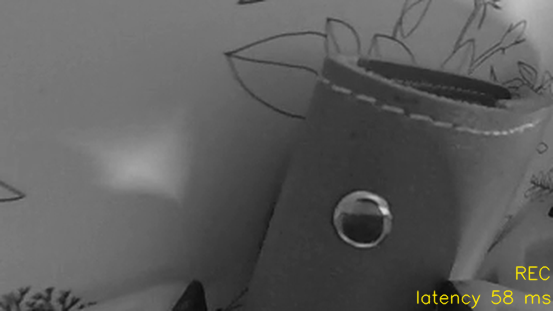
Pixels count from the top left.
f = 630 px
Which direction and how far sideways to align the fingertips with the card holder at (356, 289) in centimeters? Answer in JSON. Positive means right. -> {"right_cm": 0.4}
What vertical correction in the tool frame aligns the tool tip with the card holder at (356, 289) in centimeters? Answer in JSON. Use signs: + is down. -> {"down_cm": -0.7}
